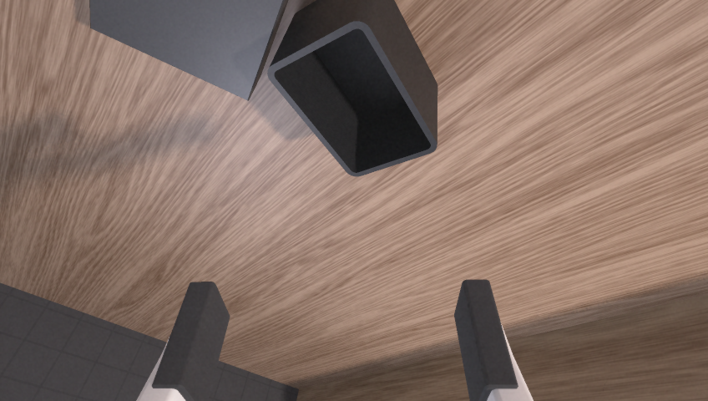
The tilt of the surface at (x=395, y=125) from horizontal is 90°.
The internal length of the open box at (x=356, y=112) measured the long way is 7.6 centimeters.
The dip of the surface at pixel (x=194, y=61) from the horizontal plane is 0°.
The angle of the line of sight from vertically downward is 51°.
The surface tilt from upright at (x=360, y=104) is 90°.
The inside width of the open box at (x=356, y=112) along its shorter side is 5.0 centimeters.
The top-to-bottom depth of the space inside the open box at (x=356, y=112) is 5.0 centimeters.
